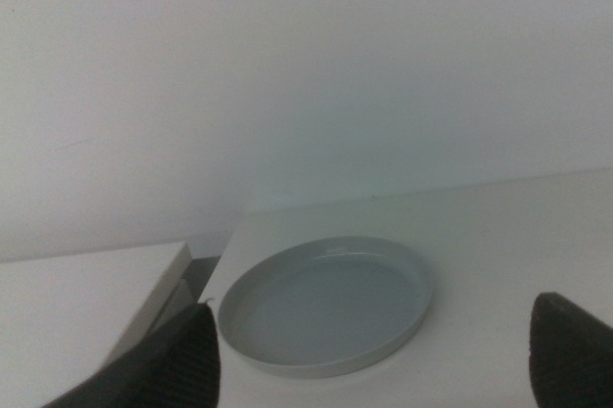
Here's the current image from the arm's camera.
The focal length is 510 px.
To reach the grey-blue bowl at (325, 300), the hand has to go left.
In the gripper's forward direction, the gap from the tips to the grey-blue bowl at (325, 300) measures 0.320 m.
